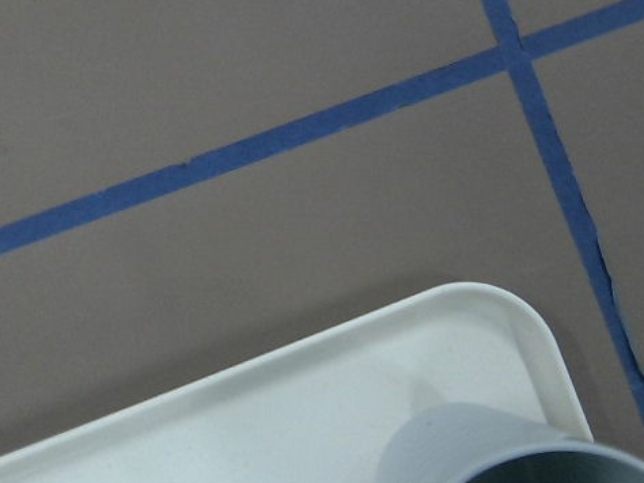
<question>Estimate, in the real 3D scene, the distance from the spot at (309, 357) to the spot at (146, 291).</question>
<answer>about 6.6cm</answer>
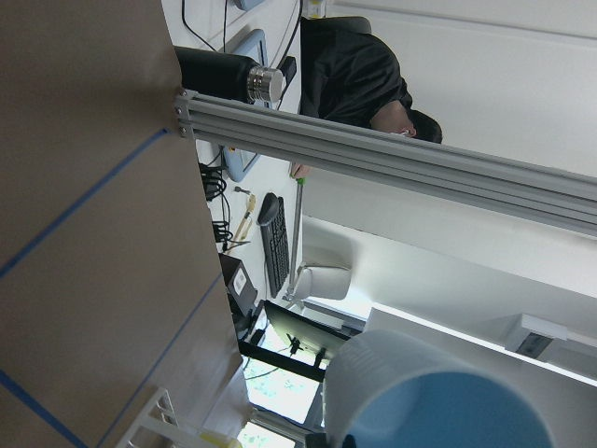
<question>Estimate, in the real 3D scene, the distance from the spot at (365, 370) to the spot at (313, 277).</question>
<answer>about 255.7cm</answer>
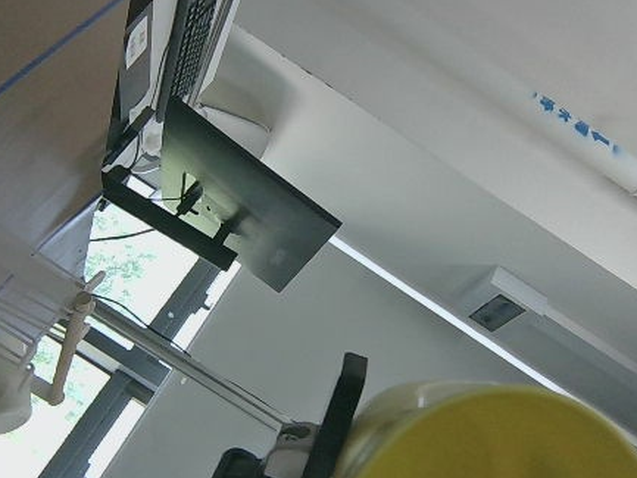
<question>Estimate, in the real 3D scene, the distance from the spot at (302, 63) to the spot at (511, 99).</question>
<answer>about 77.0cm</answer>
